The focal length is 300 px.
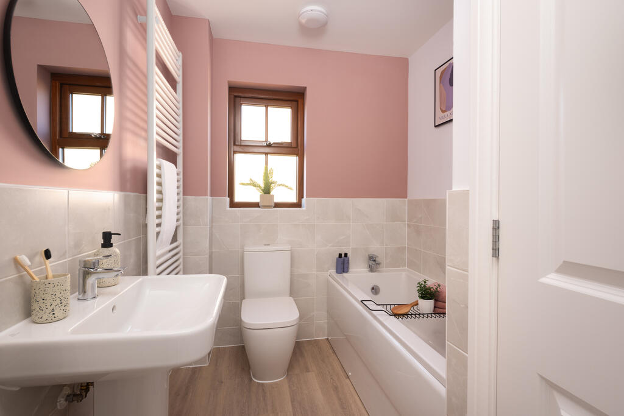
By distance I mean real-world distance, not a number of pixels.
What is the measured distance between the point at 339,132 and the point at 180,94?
1.30 metres

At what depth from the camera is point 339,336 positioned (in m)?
2.28

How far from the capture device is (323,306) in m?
2.61

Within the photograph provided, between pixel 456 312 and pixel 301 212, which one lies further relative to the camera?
pixel 301 212

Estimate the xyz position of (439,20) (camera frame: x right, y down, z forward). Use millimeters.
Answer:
(941, -1390, 2199)

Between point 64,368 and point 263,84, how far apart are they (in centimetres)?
237

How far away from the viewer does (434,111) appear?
2.39m

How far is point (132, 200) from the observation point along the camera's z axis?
1511 millimetres

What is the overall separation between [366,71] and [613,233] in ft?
8.20

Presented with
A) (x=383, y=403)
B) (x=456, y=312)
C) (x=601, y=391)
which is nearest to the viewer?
(x=601, y=391)

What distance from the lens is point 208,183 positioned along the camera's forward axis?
7.36ft

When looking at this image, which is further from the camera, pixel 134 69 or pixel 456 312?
pixel 134 69

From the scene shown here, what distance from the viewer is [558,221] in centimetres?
62

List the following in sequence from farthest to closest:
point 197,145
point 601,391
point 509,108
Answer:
point 197,145, point 509,108, point 601,391

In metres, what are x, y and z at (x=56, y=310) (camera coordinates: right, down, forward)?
(-0.68, 0.27, 0.79)

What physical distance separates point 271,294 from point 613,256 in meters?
2.13

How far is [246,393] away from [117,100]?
178 cm

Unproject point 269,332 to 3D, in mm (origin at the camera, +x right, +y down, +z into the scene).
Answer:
(-267, 784, 1873)

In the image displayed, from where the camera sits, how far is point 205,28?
86.4 inches

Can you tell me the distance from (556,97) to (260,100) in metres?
2.43

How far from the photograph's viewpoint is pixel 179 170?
2.04m

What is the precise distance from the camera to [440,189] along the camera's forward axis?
231 cm

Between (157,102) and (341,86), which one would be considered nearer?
(157,102)
